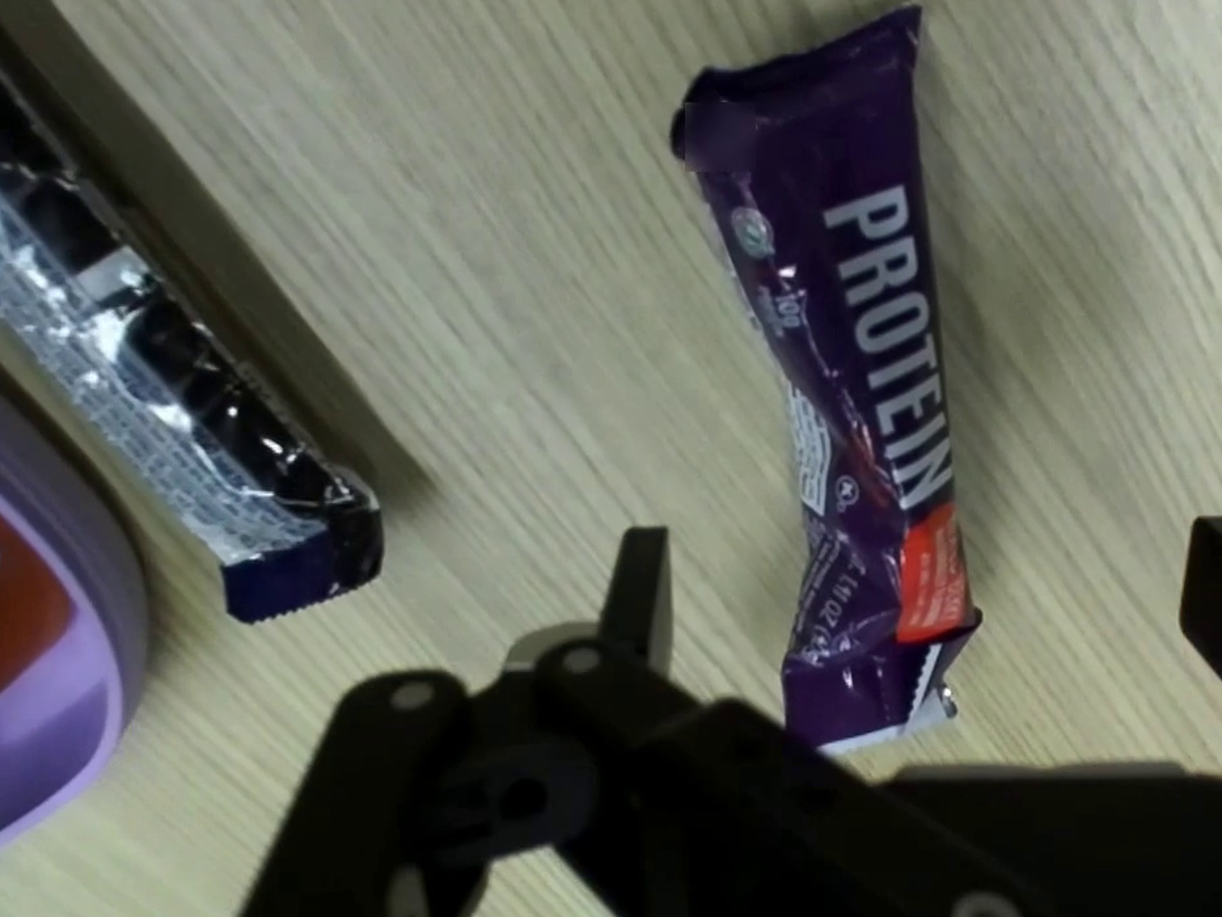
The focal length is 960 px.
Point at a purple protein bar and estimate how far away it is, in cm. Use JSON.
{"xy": [871, 359], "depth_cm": 16.7}
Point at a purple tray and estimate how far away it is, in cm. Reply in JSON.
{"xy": [113, 634], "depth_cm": 21.6}
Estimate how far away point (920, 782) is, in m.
0.093
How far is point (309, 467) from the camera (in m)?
0.206
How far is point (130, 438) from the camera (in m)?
0.201
